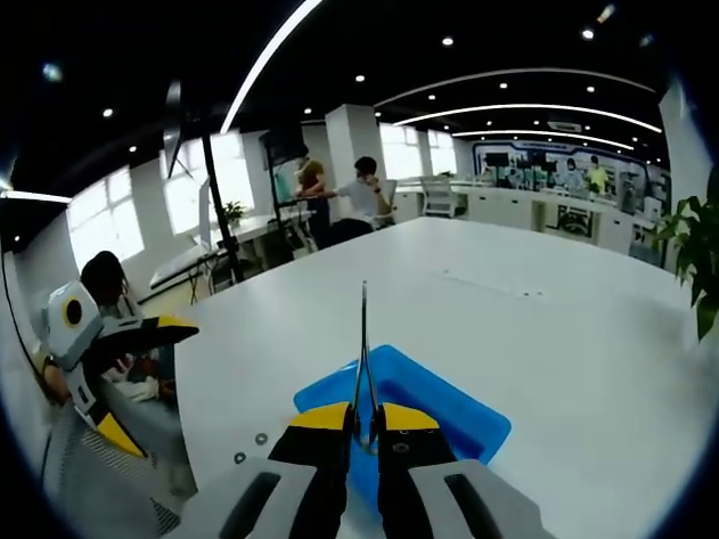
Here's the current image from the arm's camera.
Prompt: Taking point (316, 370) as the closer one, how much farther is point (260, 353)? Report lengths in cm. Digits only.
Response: 4.7

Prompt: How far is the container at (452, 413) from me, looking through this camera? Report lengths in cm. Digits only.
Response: 18.3

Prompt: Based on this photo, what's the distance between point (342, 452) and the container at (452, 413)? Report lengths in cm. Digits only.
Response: 17.2

